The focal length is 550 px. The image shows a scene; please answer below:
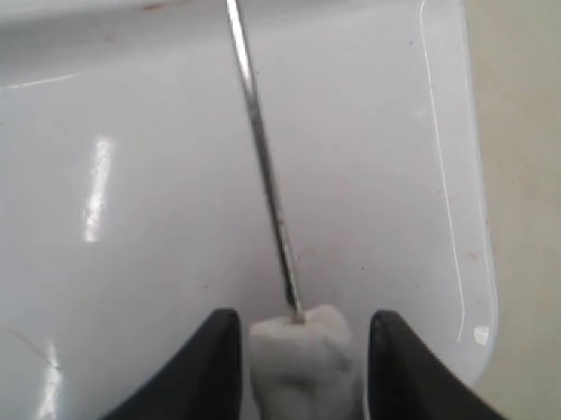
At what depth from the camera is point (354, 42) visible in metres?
0.19

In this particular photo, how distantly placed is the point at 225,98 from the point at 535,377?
0.845ft

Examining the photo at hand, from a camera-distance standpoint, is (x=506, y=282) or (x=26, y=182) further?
(x=506, y=282)

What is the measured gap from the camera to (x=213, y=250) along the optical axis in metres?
0.16

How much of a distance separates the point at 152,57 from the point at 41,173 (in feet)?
0.13

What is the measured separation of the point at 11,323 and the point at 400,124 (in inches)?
5.80

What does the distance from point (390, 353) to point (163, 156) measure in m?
0.08

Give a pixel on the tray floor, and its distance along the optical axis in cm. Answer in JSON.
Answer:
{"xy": [114, 125], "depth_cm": 14.1}

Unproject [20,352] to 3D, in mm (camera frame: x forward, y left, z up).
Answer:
(133, 60, -33)

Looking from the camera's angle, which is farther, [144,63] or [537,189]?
[537,189]

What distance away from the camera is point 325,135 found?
0.614 ft

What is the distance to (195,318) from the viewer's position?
16.2 centimetres

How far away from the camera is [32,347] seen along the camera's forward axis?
13.4 centimetres

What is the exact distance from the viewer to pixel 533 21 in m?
0.27

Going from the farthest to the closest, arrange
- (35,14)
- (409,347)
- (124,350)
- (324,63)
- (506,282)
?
(506,282) → (324,63) → (124,350) → (35,14) → (409,347)

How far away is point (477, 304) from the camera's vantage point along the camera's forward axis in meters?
0.26

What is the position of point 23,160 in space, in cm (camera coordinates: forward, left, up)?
(12.9, 5.8, 1.1)

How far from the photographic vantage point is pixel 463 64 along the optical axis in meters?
0.23
